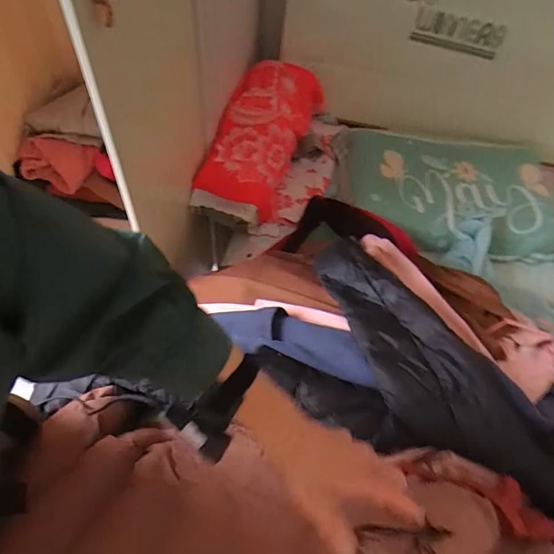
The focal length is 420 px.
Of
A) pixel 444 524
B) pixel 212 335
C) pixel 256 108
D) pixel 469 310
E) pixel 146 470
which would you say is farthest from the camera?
pixel 256 108

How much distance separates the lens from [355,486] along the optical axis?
0.406 m

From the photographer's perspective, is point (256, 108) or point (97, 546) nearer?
point (97, 546)

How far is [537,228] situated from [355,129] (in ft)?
1.970

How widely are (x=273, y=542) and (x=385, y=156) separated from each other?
997mm

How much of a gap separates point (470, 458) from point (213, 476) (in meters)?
0.347

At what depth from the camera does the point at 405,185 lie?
1.164 meters

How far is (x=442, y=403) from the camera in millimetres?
587

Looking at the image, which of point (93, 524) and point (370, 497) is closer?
point (370, 497)

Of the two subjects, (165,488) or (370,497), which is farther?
(165,488)

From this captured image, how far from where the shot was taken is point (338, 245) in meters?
0.911

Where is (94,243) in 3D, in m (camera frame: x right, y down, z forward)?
(-0.149, -0.028, 0.340)

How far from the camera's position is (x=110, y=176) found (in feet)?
4.766

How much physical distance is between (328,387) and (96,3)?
0.614 metres

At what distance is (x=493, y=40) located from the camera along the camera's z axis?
1149 millimetres

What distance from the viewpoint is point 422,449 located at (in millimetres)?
572

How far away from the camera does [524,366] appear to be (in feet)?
2.333

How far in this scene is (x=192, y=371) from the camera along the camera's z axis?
383 mm

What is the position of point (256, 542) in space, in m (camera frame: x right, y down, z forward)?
(-0.025, 0.323, 0.507)

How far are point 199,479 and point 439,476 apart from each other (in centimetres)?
31.6

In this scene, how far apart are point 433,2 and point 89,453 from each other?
1.352m

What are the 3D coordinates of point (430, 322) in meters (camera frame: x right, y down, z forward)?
(0.245, 0.073, 0.666)

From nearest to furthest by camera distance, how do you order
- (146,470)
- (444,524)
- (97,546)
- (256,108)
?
(444,524) → (97,546) → (146,470) → (256,108)
